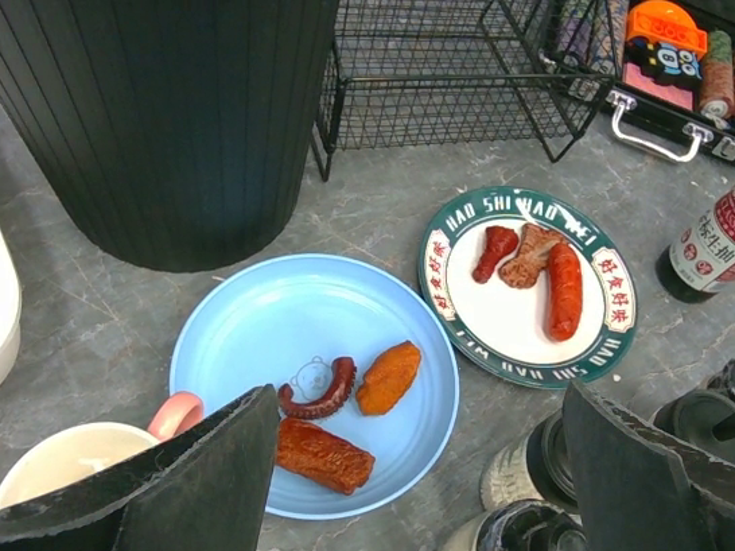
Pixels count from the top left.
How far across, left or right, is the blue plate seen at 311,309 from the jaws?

88 mm left.

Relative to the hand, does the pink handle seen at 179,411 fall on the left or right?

Left.

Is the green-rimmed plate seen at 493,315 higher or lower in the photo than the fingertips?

Higher.

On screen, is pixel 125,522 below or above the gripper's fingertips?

Below.

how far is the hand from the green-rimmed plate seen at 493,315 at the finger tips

Approx. 348 mm.

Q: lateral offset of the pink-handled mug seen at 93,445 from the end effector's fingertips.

165 mm left.

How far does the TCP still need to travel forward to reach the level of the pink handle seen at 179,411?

Approx. 84 mm.

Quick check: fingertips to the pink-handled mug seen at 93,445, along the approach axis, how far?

Approx. 58 mm.

